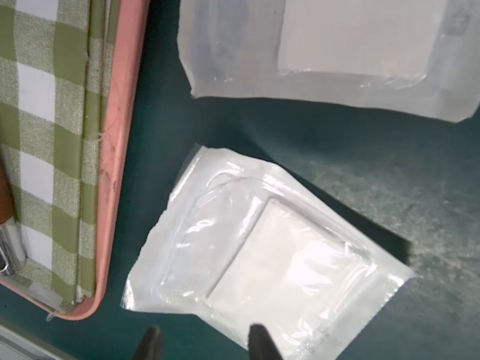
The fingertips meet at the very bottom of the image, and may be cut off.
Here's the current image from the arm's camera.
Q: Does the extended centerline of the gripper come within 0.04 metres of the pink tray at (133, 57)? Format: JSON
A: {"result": false}
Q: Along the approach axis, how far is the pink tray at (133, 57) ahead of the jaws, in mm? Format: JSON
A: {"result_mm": 86}
